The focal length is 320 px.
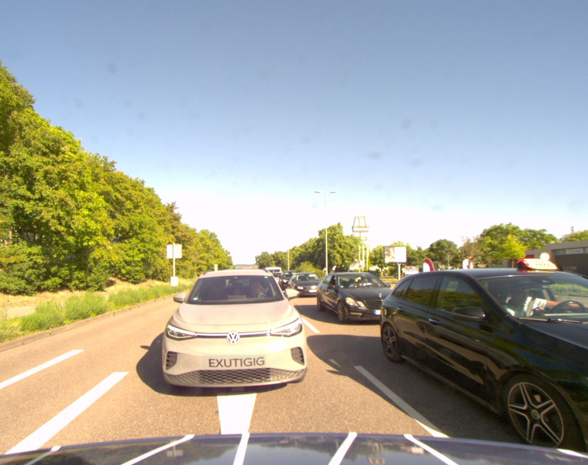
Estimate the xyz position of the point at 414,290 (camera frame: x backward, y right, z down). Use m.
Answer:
(-5.05, 1.76, 0.90)

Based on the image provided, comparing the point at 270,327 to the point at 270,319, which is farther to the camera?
the point at 270,319

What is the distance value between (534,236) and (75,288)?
3223 inches

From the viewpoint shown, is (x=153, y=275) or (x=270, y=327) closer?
(x=270, y=327)

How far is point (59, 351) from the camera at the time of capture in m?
6.37

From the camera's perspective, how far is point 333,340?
7575mm

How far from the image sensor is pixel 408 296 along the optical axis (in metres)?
5.13

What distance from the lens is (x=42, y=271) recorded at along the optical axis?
1350cm

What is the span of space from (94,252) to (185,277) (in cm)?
3283

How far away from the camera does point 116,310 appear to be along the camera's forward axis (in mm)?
12037

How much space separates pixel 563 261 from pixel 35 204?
58.4 m

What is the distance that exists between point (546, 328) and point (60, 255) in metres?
18.9

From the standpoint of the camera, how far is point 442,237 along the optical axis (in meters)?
70.7

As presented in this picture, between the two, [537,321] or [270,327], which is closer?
[270,327]

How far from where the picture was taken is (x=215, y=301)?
4662 millimetres

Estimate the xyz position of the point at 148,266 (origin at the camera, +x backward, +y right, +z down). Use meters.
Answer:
(-30.37, -15.04, 3.33)

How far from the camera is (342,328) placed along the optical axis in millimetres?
9104

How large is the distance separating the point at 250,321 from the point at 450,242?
235 ft

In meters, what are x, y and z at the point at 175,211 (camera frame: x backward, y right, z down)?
(-45.12, -17.67, -3.12)

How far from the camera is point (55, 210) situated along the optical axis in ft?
43.8

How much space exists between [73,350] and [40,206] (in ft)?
29.8

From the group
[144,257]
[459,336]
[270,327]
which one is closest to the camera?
[459,336]

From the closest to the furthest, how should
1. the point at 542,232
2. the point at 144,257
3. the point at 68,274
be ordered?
1. the point at 68,274
2. the point at 144,257
3. the point at 542,232
